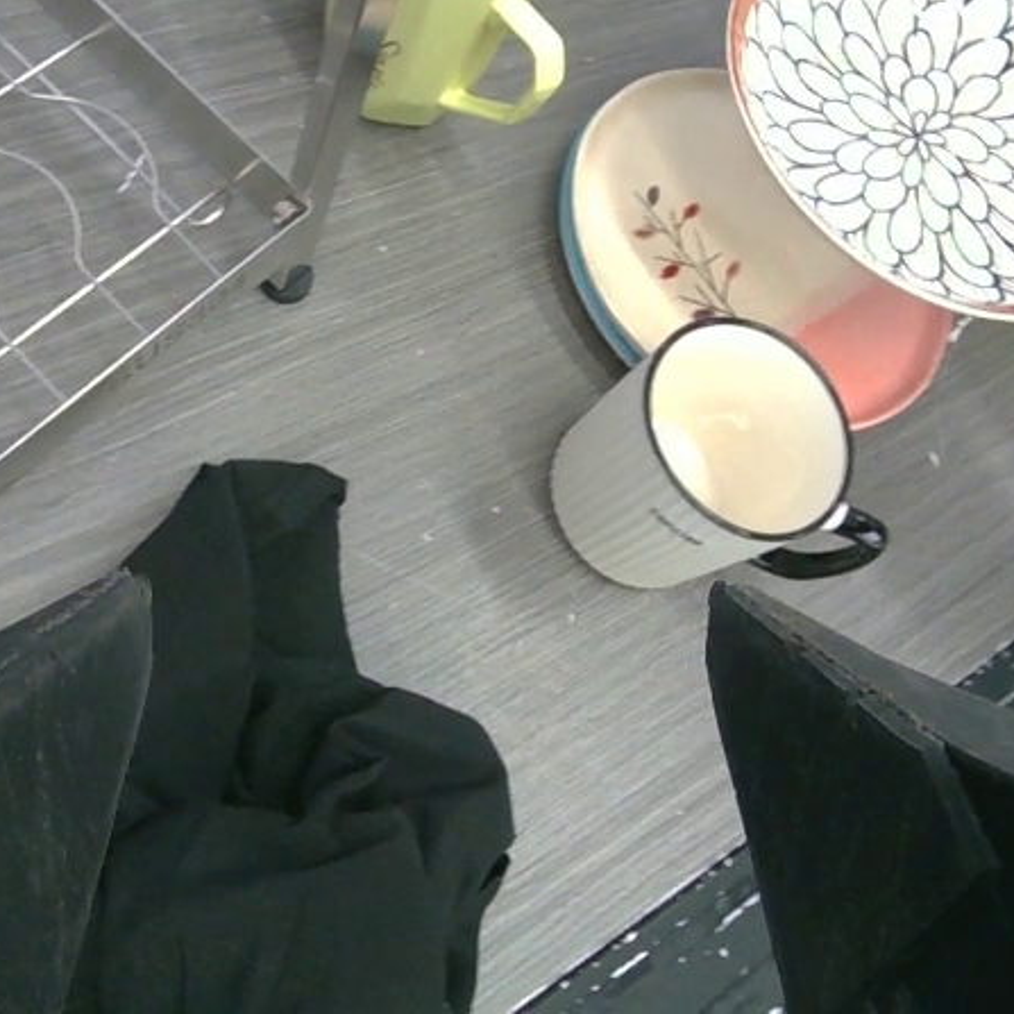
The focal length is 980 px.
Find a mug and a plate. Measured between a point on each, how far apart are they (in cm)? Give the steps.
Mug: at (665, 486), depth ≈ 34.5 cm
Plate: at (940, 82), depth ≈ 43.8 cm
Gap across the image ≈ 23.3 cm
Depth gap = 43.8 - 34.5 = 9.3 cm
Total distance = sqrt(gap across the image^2 + depth gap^2) = sqrt(23.3^2 + 9.3^2) = 25.1 cm
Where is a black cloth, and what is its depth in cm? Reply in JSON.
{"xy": [311, 822], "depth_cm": 27.3}
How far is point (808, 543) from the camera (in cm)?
41.4
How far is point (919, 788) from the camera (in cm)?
8.2
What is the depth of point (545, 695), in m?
0.404
